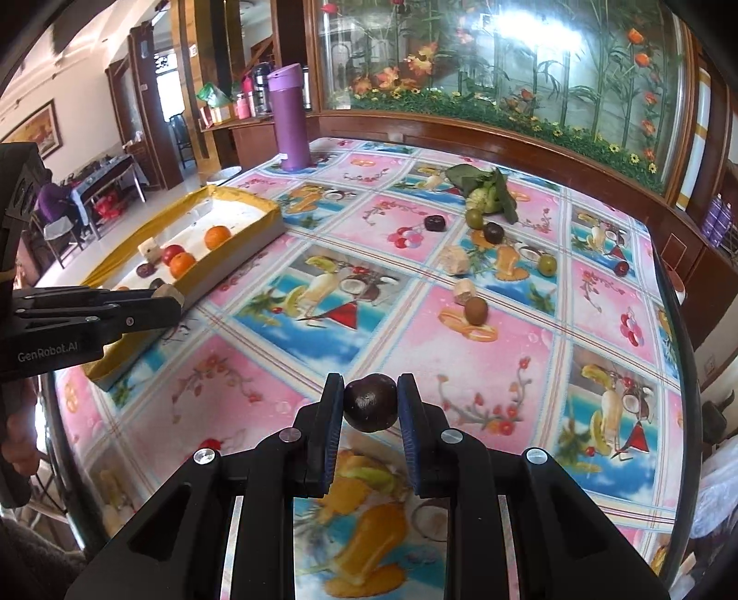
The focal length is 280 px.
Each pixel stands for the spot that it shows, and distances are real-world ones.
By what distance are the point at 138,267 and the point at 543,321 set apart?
1.580ft

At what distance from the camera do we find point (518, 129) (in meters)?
0.89

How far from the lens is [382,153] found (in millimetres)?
513

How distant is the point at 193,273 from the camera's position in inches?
9.40

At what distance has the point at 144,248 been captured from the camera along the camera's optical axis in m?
0.29

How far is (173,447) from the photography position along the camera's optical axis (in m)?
0.16

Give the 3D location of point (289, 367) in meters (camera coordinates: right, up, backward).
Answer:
(-0.059, -0.045, -0.209)

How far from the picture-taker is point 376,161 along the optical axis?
0.50 meters

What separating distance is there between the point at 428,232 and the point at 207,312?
0.26 m

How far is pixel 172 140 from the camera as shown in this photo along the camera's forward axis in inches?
102.46

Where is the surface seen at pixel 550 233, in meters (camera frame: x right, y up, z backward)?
(0.261, 0.106, -0.332)

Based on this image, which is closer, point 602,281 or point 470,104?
point 602,281

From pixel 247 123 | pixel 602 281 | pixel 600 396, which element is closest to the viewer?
pixel 600 396

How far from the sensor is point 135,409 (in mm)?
174

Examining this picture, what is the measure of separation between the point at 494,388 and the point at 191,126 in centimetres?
261.6

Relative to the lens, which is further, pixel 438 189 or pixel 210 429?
pixel 438 189

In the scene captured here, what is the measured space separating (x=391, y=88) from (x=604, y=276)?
4.134 feet

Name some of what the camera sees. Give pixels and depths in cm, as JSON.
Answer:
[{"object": "dark brown round fruit", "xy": [371, 401], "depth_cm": 11.8}, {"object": "tray", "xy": [258, 230], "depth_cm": 29.5}]
